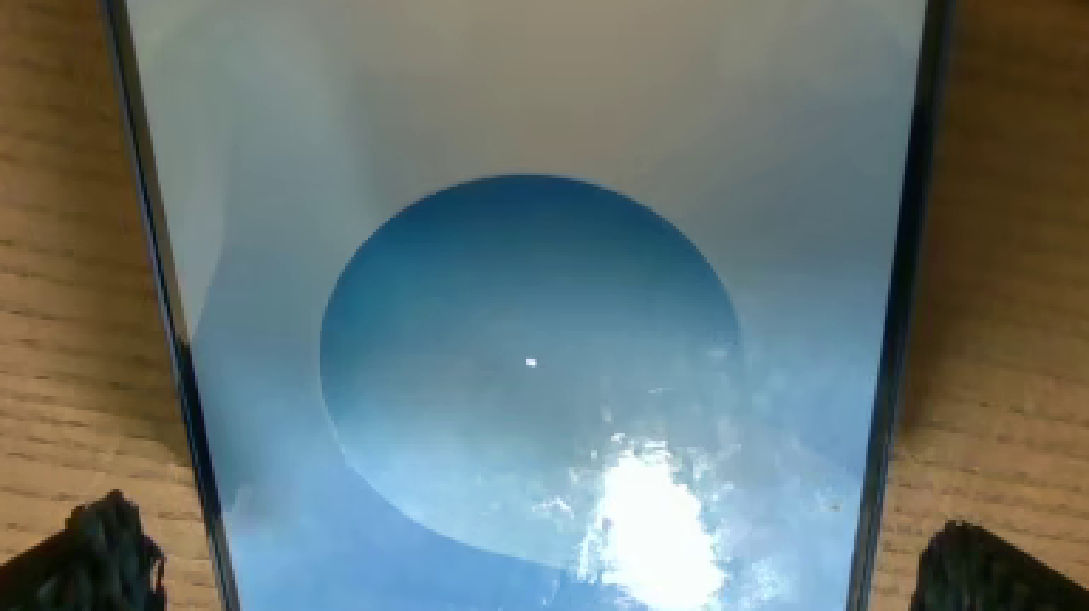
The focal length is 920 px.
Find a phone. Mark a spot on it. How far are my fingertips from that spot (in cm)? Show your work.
Where the fingertips would meet: pixel (524, 577), depth ≈ 9.5 cm
Phone: pixel (536, 86), depth ≈ 8.3 cm
Forward = object depth - fingertip depth = 8.3 - 9.5 = -1.2 cm
Right of the fingertips ≈ 0.1 cm
Down from the fingertips ≈ -4.9 cm
Total distance = √(forward² + right² + down²) = √((-1.2)² + 0.1² + (-4.9)²) = 5.0 cm
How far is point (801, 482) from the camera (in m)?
0.099
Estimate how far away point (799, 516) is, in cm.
10.0
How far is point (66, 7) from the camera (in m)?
0.090
